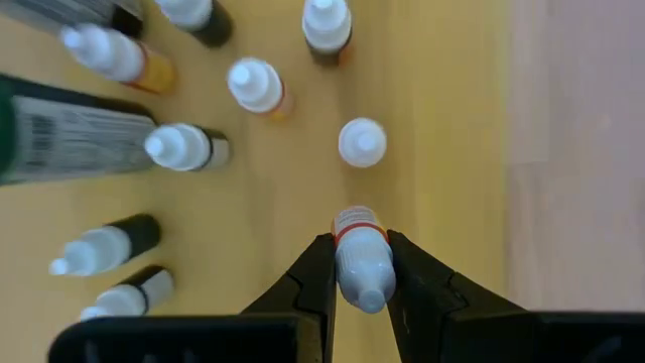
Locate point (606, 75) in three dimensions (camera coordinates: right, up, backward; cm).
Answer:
(12.5, 4.9, -14.3)

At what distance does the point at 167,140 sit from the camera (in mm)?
111

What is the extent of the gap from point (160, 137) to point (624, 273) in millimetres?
209

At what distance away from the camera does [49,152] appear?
9.4 cm

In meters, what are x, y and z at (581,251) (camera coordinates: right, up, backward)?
(0.120, -0.031, -0.152)

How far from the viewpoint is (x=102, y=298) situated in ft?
0.422

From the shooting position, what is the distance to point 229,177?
0.513ft

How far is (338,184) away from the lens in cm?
15.4

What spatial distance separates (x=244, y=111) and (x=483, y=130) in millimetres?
110

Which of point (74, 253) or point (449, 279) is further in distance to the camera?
point (74, 253)

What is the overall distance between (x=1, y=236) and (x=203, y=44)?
14.4cm

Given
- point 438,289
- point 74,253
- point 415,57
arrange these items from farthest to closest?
point 415,57 > point 74,253 > point 438,289

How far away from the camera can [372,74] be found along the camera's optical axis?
148 mm

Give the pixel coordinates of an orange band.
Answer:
(353, 226)

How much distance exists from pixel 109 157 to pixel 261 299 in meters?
0.090

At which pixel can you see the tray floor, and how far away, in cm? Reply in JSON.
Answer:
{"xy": [455, 120], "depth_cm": 14.8}

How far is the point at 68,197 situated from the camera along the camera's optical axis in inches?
6.39

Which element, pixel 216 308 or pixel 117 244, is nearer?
pixel 117 244

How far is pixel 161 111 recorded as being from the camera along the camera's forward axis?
0.507ft
